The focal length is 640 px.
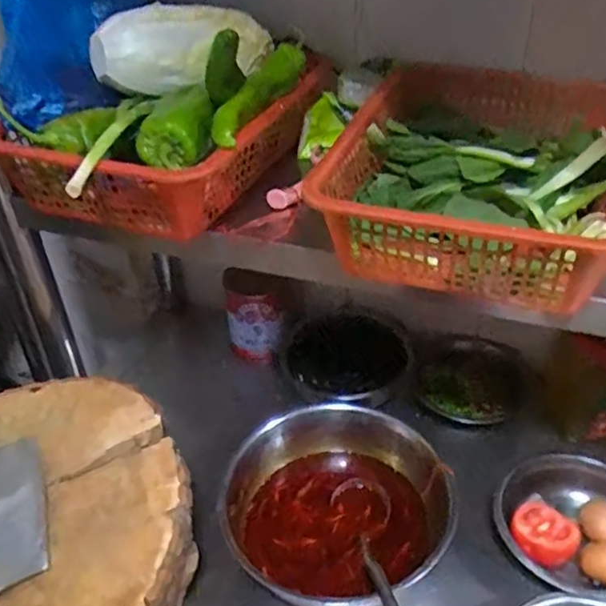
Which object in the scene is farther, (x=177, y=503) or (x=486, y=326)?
(x=486, y=326)

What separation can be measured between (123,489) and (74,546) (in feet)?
0.219

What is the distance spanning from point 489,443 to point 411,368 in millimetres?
143

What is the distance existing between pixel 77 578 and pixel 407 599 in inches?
13.48

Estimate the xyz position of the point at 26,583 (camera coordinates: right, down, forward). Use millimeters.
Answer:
(-243, 247, 567)

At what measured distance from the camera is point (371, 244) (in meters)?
0.518

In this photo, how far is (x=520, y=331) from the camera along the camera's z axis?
84.0 cm

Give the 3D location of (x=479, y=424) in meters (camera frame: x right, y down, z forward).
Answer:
(0.237, 0.163, 0.849)

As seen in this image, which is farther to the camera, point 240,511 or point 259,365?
point 259,365

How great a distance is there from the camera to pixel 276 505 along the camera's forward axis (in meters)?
0.757

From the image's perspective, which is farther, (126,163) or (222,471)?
(222,471)

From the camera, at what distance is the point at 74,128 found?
0.579 meters

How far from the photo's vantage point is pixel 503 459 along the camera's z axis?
0.832m

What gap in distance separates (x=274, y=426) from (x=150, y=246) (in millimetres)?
429

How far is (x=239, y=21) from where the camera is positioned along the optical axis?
2.263ft

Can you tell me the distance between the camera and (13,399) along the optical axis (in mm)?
752

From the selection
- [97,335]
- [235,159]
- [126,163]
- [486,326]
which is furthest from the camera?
[97,335]

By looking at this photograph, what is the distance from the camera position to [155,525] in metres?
0.603

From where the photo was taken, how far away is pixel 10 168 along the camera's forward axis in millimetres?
616

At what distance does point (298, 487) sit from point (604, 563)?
0.345 m

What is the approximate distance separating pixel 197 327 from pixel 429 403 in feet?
1.455

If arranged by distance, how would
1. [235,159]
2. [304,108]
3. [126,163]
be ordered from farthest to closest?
[304,108] > [235,159] > [126,163]

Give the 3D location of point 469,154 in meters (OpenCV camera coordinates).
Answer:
(0.149, -0.132, 0.569)
